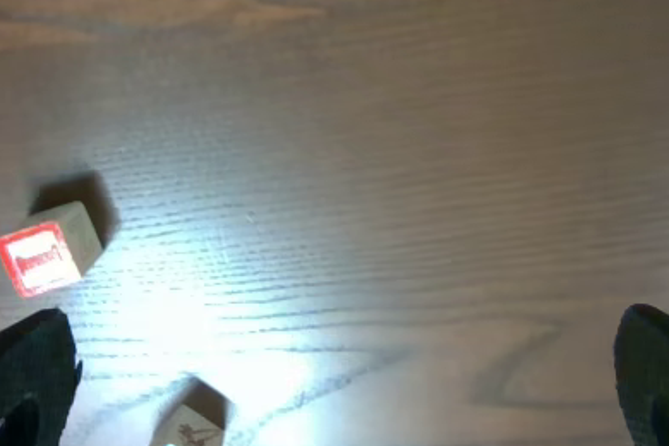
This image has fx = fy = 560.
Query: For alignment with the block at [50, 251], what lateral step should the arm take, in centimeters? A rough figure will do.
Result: left by 13 cm
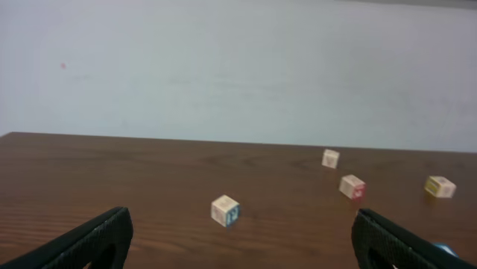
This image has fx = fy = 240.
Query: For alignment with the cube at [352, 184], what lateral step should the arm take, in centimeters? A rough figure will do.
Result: right by 20 cm
